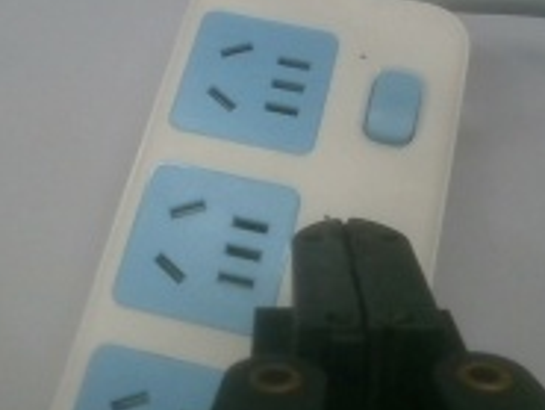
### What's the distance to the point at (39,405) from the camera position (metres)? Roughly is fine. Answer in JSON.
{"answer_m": 0.16}

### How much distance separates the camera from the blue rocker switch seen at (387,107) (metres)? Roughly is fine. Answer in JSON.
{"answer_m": 0.15}

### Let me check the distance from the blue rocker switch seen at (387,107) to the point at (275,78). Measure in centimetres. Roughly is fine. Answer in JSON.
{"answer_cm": 3}

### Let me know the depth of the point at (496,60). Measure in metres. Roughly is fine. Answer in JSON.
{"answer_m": 0.19}

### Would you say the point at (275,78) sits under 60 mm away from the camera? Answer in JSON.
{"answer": false}

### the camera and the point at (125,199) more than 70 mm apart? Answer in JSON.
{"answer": true}

